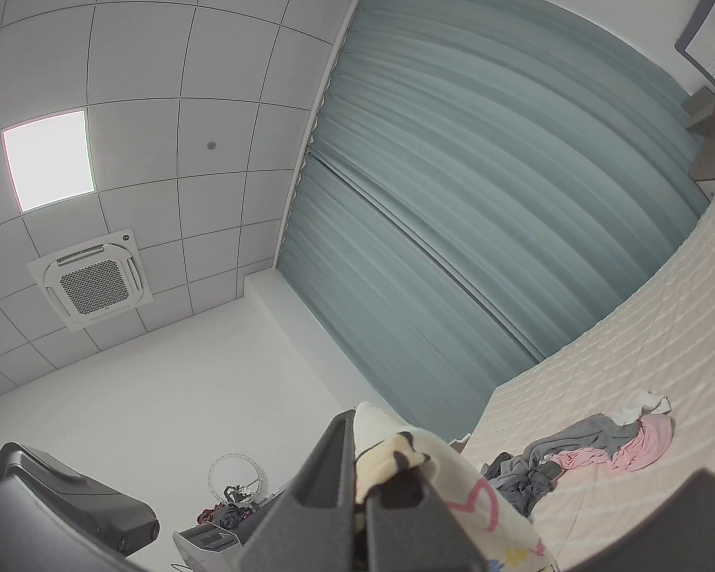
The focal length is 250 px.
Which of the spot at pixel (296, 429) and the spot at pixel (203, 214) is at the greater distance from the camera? spot at pixel (296, 429)
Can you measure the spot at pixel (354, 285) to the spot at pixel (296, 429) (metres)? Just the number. 1.60
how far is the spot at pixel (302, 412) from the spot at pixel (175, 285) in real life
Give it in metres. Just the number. 1.90
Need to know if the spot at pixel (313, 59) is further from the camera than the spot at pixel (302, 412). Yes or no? no
